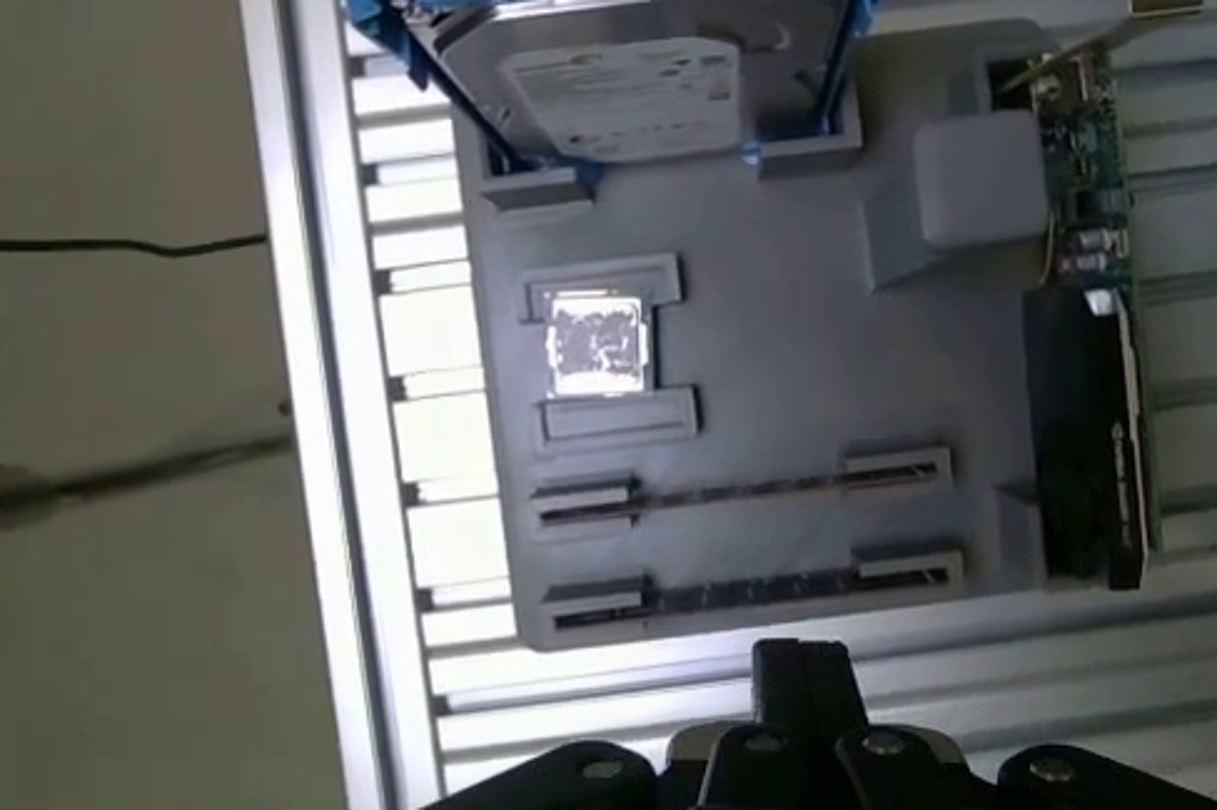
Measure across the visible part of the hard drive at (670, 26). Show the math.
Real size ~ 11.0 cm
Edge pixels: (395, 52), (872, 8)
Size in pixels = sqrt((872 - 395)**2 + (52 - 8)**2) = 479 px
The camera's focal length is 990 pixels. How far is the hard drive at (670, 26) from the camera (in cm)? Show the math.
Depth = focal length * real size / size in pixels = 990 * 11.0 / 479 = 22.7 cm
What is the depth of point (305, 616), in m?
1.16
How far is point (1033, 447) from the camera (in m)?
0.35
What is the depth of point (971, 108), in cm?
32.4
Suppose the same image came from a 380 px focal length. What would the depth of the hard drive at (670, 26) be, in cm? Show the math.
Depth = focal length * real size / size in pixels = 380 * 11.0 / 479 = 8.7 cm
